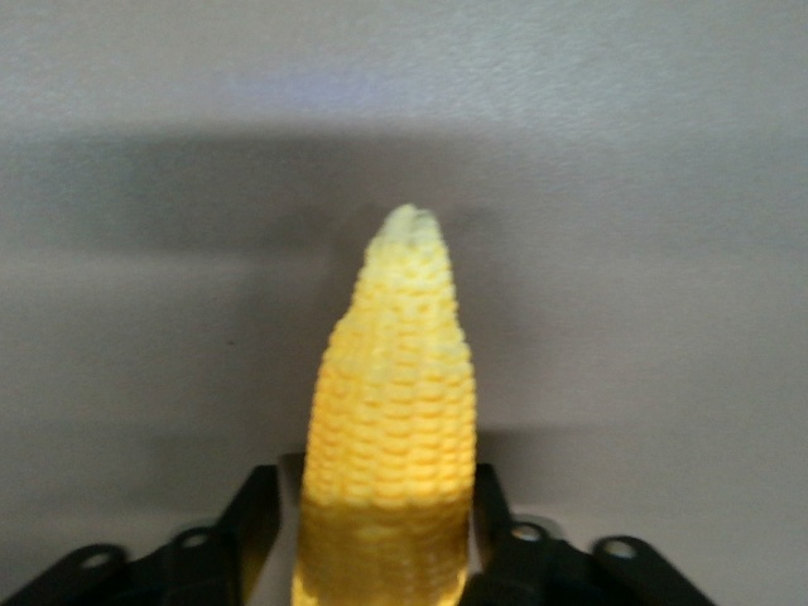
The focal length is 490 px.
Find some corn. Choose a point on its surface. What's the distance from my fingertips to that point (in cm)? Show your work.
Where the fingertips would meet: pixel (375, 482), depth ≈ 16.4 cm
Corn: pixel (388, 476), depth ≈ 11.7 cm
Forward = object depth - fingertip depth = 11.7 - 16.4 = -4.7 cm
Right of the fingertips ≈ 0.6 cm
Down from the fingertips ≈ -1.9 cm
Distance = √(forward² + right² + down²) = √((-4.7)² + 0.6² + (-1.9)²) = 5.1 cm
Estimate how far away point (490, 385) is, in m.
0.14
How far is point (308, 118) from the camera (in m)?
0.12
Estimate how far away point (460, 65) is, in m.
0.11
